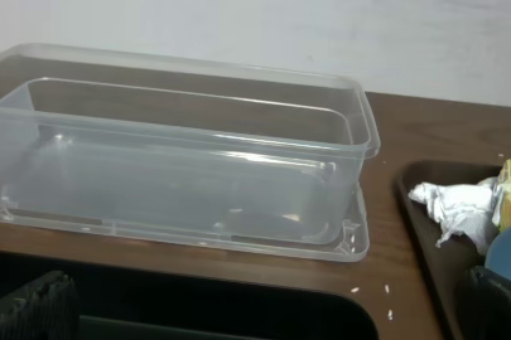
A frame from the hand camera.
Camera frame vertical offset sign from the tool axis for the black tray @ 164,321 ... down
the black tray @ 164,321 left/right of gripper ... left
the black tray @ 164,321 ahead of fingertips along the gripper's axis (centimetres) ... 11
